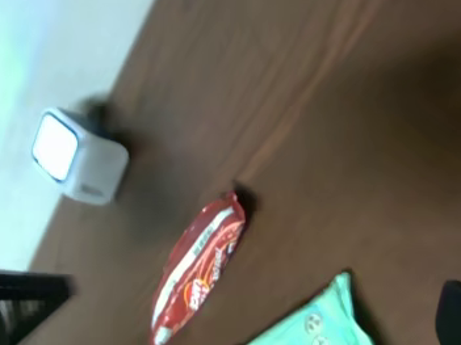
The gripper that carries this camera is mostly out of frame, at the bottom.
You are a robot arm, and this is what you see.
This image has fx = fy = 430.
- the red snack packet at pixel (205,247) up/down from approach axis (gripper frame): down 12 cm
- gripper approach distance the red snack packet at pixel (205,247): 21 cm
